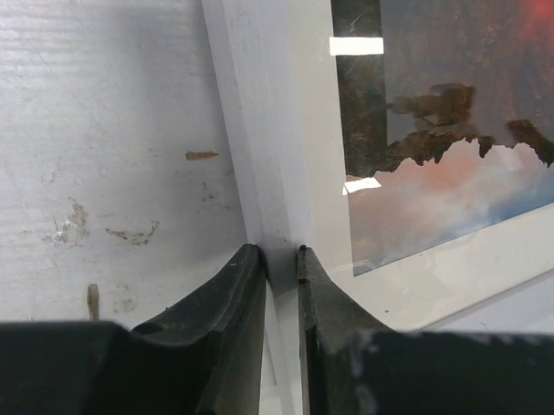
<question>Is pixel 376,10 or pixel 548,38 the nearer one?</question>
<answer>pixel 376,10</answer>
<question>Is pixel 330,146 or pixel 16,36 the nearer one?</question>
<answer>pixel 16,36</answer>
<question>Is pixel 119,15 or pixel 466,39 the nearer one?</question>
<answer>pixel 119,15</answer>
<question>How far away from the viewer does pixel 162,46 sit in cm? Leave out the unit.</question>
<answer>14.0</answer>
<question>Can you measure pixel 16,36 to pixel 330,146 in cm? Leave out the unit.</question>
<answer>11.6</answer>
